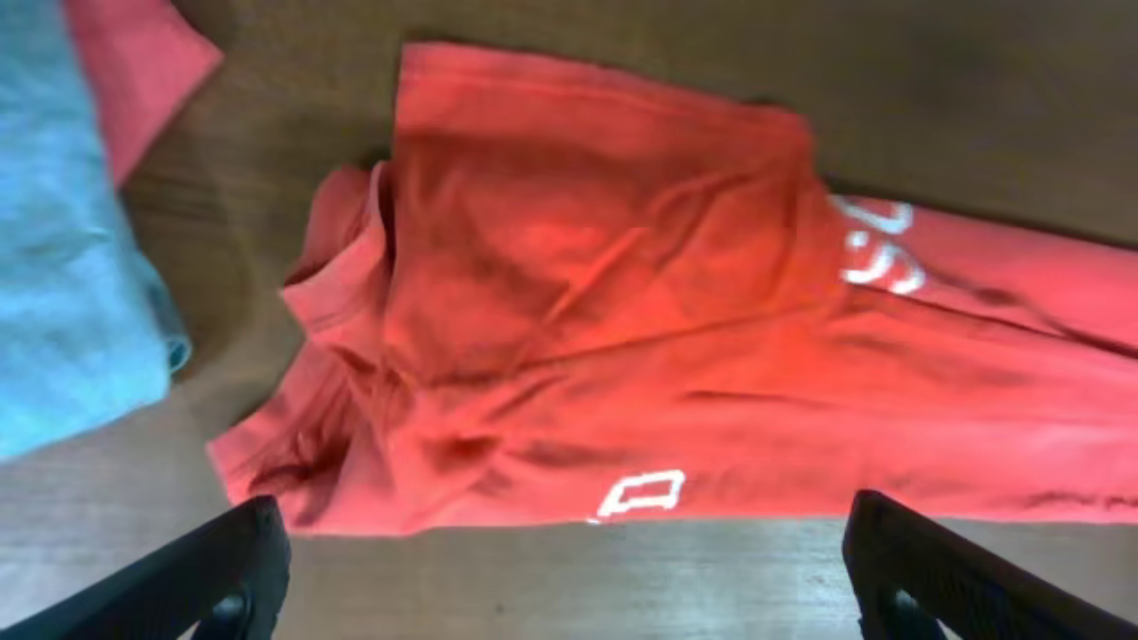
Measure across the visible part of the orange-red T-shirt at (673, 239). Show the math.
Physical size ≈ 21.0 cm
Opposite edges: (673, 89), (673, 518)
Size in the image = 518 − 89 = 429 px
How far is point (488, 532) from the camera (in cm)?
27.6
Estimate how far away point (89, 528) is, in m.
0.236
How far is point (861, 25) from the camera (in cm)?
29.8
